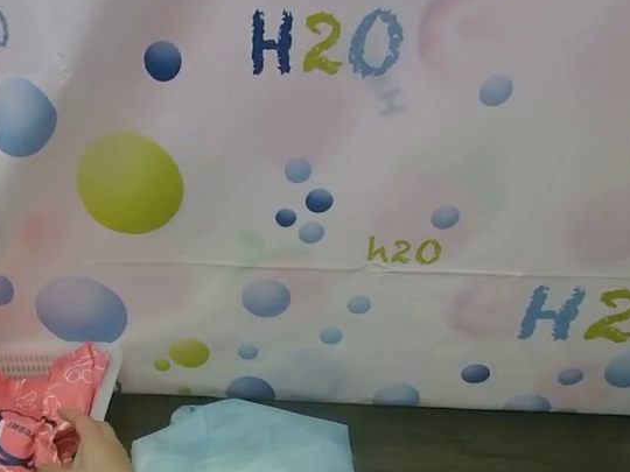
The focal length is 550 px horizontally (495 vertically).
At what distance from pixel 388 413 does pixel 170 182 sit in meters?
0.46

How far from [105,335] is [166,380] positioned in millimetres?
112

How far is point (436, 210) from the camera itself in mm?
620

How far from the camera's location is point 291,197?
0.61m

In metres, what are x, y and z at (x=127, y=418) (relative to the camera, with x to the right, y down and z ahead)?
(-0.237, 0.258, 0.653)

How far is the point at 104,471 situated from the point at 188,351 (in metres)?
0.31

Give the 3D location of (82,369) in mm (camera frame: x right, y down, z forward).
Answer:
(-281, 178, 618)

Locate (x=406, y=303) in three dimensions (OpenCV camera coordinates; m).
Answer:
(0.106, 0.090, 0.683)

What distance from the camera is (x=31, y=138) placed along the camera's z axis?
1.657 feet

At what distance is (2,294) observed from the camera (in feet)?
2.11

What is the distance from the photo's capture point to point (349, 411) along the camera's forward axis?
0.76m

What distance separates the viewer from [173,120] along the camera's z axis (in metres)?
0.56

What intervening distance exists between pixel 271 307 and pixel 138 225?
19.6 centimetres

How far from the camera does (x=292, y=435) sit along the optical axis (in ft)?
2.12

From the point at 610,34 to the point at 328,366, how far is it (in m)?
0.47

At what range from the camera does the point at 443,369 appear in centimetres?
73.2

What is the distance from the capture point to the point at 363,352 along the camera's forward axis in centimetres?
71.2

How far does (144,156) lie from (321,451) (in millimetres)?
422
